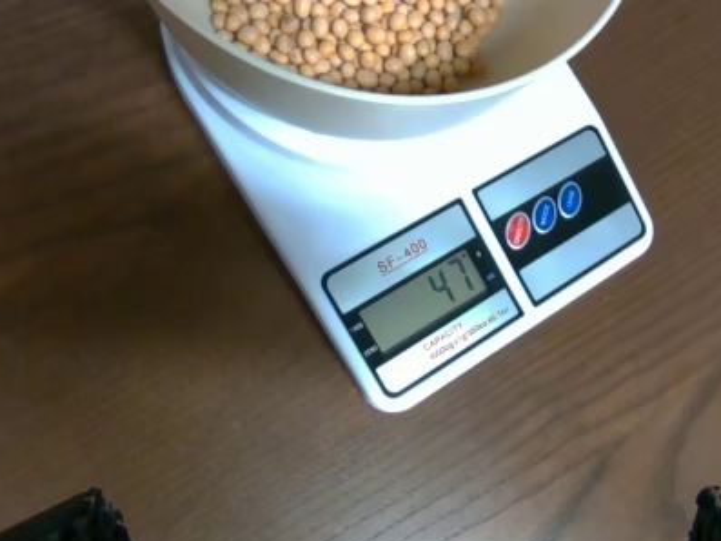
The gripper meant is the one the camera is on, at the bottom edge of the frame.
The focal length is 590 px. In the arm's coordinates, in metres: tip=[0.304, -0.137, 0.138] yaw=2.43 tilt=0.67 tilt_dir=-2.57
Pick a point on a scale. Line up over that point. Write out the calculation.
Scale: pixel (449, 229)
Spot straight below the gripper: (329, 476)
Gap right in the picture: about 0.043 m
Gap up in the picture: about 0.098 m
Picture right, in the arm's axes = (cos(yaw), sin(yaw)) = (cos(2.43), sin(2.43)) = (-0.757, 0.653)
Picture up, in the arm's axes = (-sin(yaw), cos(yaw)) = (-0.653, -0.757)
Move = gap right * picture right + gap up * picture up = 0.043 * (-0.757, 0.653) + 0.098 * (-0.653, -0.757) = (-0.097, -0.046) m
Goal = tip + move = (0.304, -0.137) + (-0.097, -0.046) = (0.207, -0.183) m
Length of the move = sqrt((-0.097)^2 + (-0.046)^2) = 0.107 m
Already lined up (within 0.02 m)? 0.107 >= 0.02, so no
